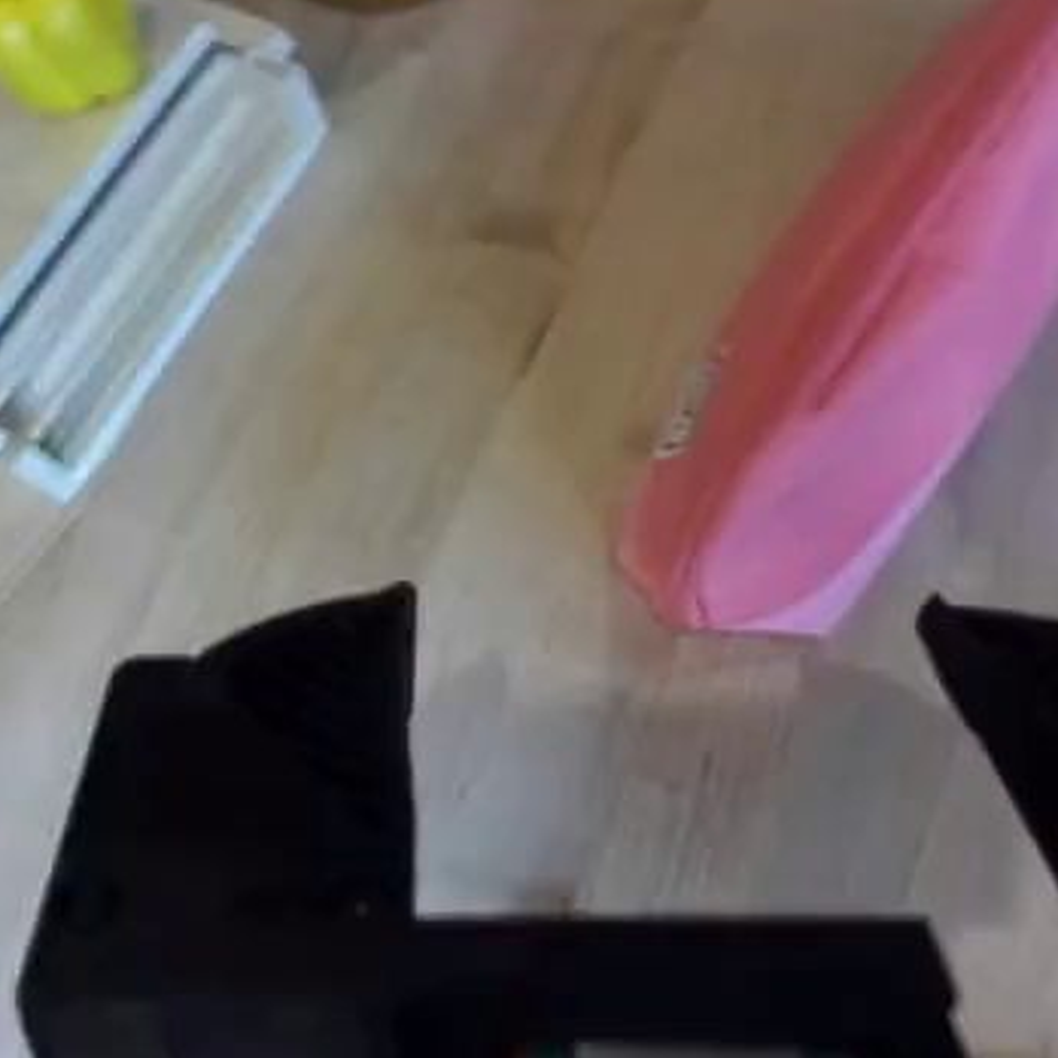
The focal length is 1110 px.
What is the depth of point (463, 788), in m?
0.372
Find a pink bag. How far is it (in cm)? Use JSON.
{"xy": [898, 302], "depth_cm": 29.0}
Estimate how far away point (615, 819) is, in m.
0.360
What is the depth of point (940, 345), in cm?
30.1
